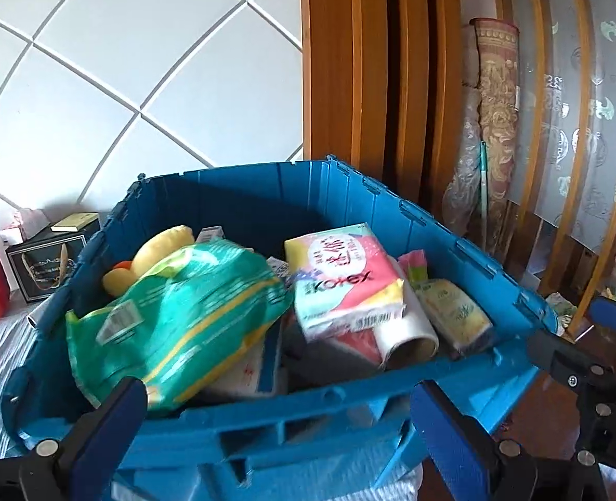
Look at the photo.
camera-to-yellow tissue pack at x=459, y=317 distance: 27cm
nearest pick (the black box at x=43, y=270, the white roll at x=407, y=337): the white roll
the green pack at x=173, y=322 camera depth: 17cm
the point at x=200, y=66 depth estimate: 71cm
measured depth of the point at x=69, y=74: 57cm
